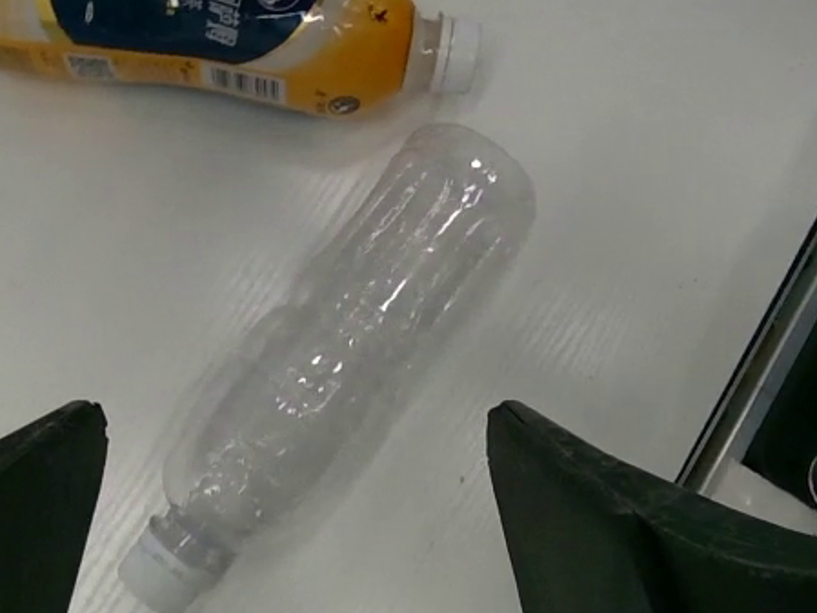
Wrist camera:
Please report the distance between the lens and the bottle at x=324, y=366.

about 30.6 cm

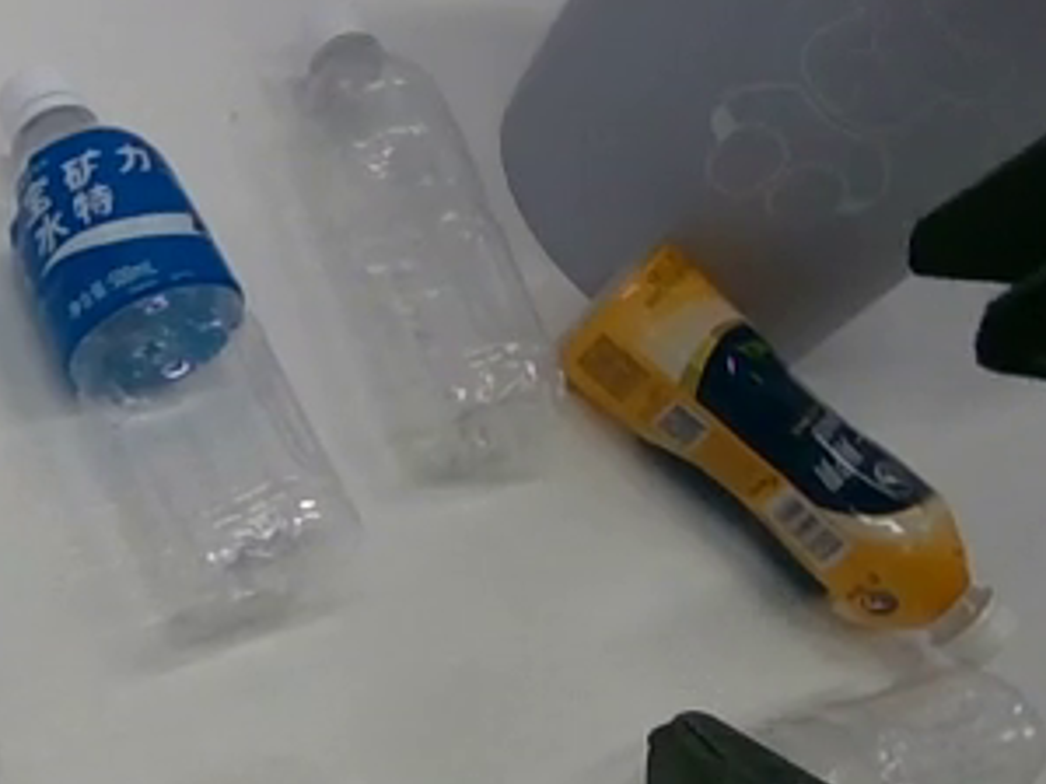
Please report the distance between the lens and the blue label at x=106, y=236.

about 43.2 cm

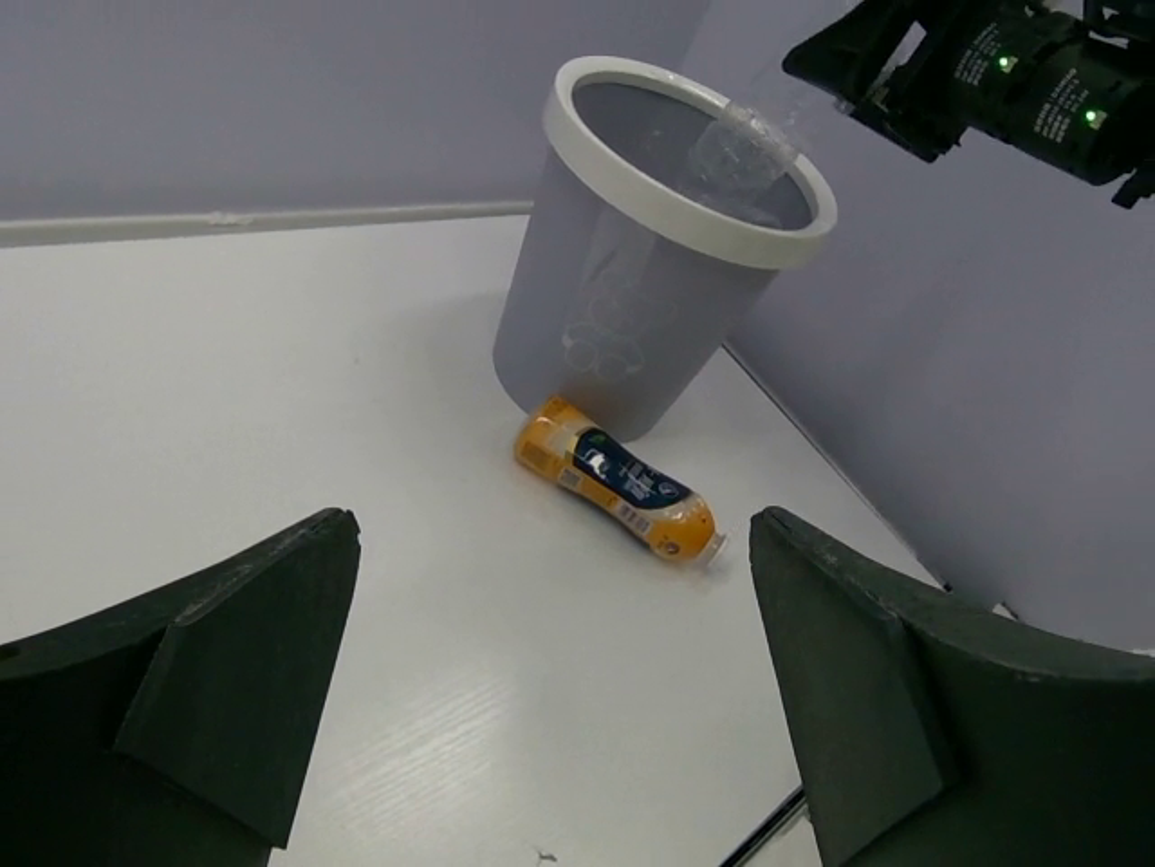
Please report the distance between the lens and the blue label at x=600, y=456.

about 60.5 cm

